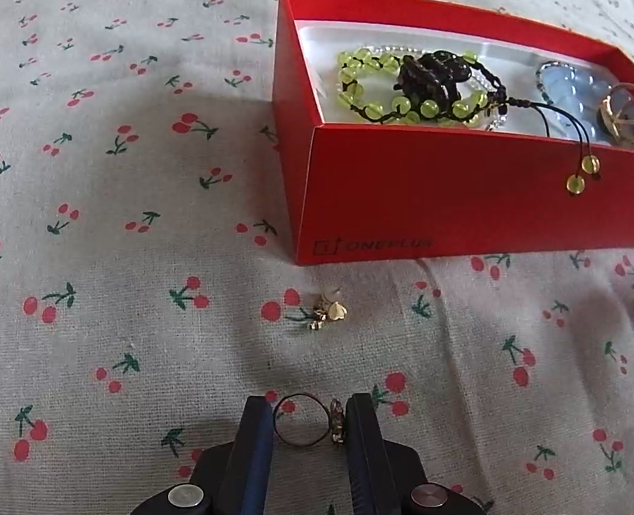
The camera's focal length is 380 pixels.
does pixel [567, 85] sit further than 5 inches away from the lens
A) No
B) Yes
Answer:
B
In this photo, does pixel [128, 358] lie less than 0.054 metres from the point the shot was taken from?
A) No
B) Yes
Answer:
A
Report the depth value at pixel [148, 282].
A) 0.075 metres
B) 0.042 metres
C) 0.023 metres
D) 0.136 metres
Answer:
D
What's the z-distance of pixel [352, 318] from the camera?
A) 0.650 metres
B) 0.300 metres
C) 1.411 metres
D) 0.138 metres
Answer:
D
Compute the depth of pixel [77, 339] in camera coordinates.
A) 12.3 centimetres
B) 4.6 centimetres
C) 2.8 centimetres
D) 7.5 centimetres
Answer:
A
